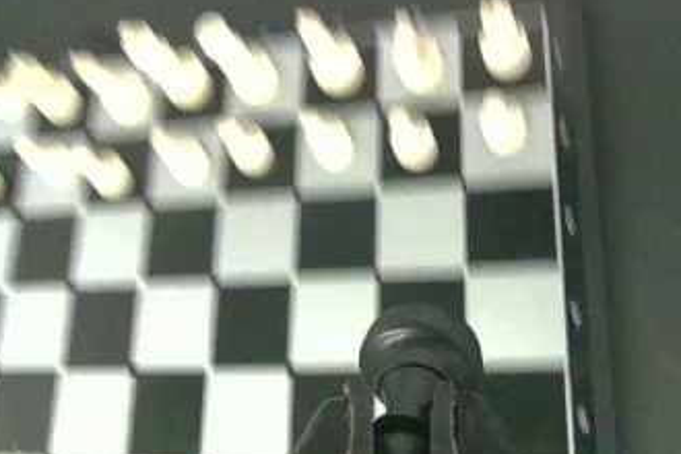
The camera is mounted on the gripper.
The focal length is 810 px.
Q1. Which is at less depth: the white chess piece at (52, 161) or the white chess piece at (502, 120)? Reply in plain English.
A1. That would be the white chess piece at (502, 120).

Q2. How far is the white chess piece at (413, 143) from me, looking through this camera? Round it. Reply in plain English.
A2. The depth is 29cm.

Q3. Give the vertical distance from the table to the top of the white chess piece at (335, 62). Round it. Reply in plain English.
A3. It reaches 5cm.

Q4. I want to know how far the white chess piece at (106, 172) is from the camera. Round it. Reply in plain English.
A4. Looks like 32cm.

